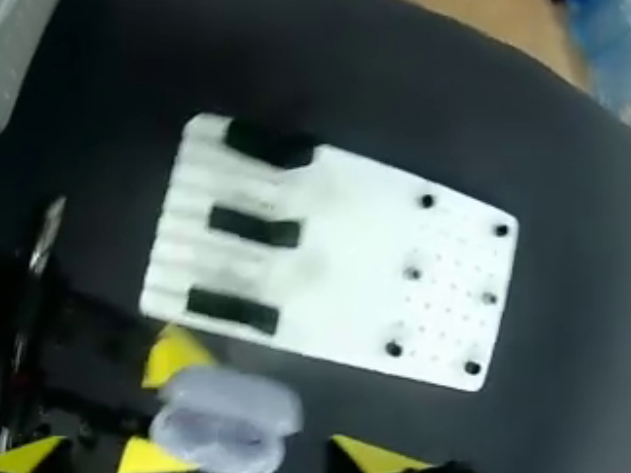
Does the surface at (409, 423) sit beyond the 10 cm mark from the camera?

Yep.

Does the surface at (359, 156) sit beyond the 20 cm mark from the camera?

Yep.

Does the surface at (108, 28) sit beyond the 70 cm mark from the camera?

Nope.

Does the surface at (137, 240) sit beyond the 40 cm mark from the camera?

Nope.

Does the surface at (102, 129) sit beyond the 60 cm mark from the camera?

Nope.

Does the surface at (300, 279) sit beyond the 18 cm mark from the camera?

Yep.

